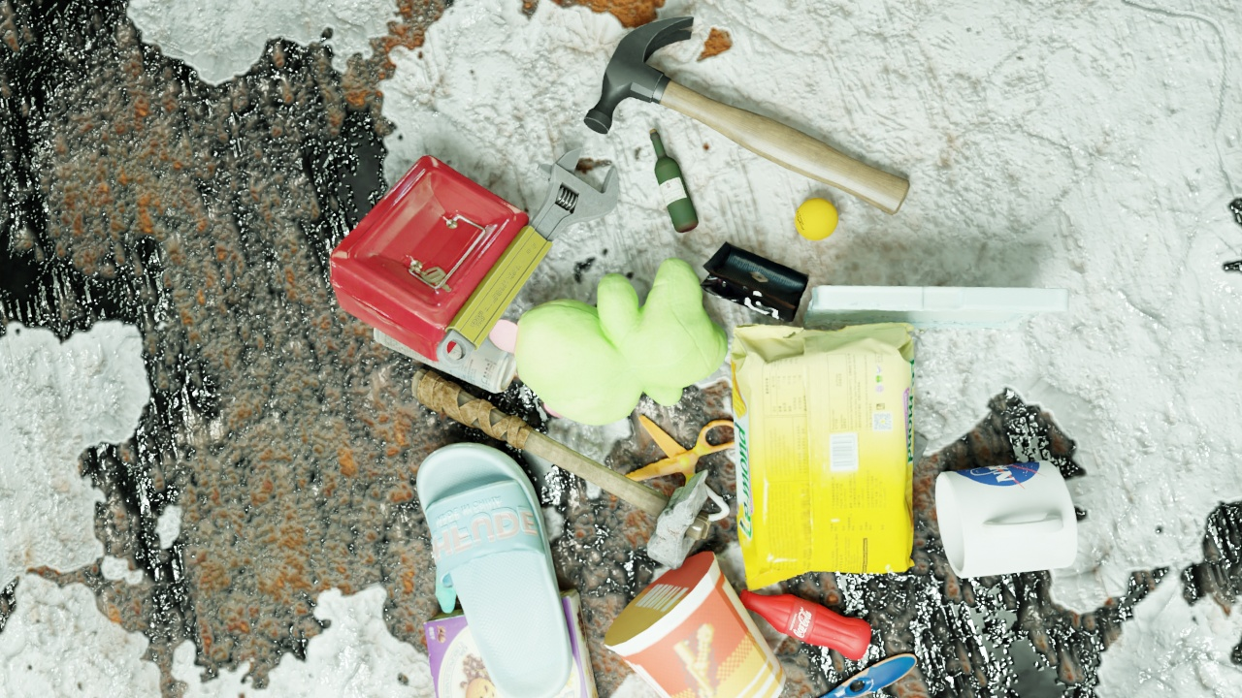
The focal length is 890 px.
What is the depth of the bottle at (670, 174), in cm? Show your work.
Edge pixels: (651, 129), (689, 231)
Actual span ≈ 10.6 cm
Span in the image = sqrt((689 - 651)^2 + (231 - 129)^2) = 109 px
Depth = focal length * actual span / span in the image = 890 * 10.6 / 109 = 86.6 cm
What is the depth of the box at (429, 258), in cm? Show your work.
Edge pixels: (469, 179), (370, 326)
Actual span ≈ 16.6 cm
Span in the image = sqrt((469 - 370)^2 + (326 - 179)^2) = 177 px
Depth = focal length * actual span / span in the image = 890 * 16.6 / 177 = 83.5 cm
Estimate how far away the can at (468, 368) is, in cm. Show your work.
Edge pixels: (376, 328), (509, 385)
Actual span ≈ 14.1 cm
Span in the image = sqrt((509 - 376)^2 + (385 - 328)^2) = 145 px
Depth = focal length * actual span / span in the image = 890 * 14.1 / 145 = 86.5 cm
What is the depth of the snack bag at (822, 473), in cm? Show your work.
Edge pixels: (767, 324), (767, 586)
Actual span ≈ 23.1 cm
Span in the image = 586 - 324 = 262 px
Depth = focal length * actual span / span in the image = 890 * 23.1 / 262 = 78.5 cm
